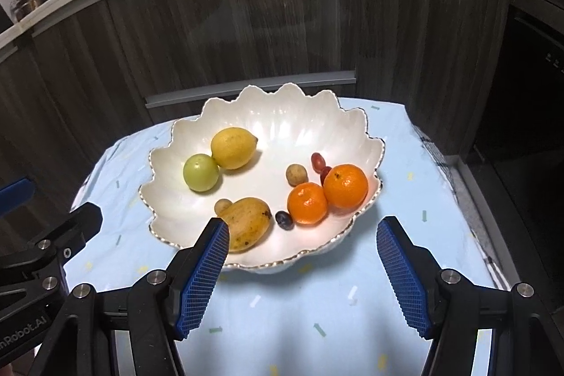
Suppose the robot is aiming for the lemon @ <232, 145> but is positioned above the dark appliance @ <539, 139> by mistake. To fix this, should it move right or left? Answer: left
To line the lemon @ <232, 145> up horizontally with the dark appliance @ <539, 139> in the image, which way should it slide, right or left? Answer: right
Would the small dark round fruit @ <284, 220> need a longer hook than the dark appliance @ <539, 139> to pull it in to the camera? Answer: no
